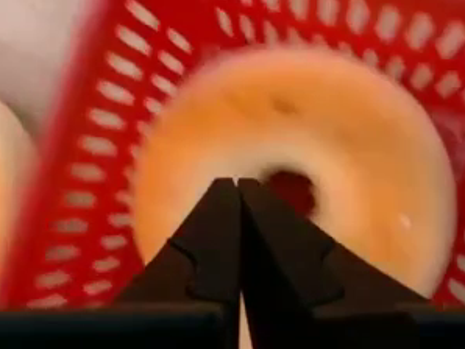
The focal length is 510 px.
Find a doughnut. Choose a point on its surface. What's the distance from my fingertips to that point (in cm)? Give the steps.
Where the fingertips would meet: at (242, 200), depth ≈ 10.9 cm
Doughnut: at (286, 111), depth ≈ 12.3 cm
Forward = object depth - fingertip depth = 12.3 - 10.9 = 1.4 cm
Right of the fingertips ≈ 1.2 cm
Down from the fingertips ≈ -1.9 cm
Distance = √(forward² + right² + down²) = √(1.4² + 1.2² + (-1.9)²) = 2.6 cm
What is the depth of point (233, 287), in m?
0.063
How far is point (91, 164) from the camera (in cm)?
12.9
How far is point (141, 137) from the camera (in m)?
0.140
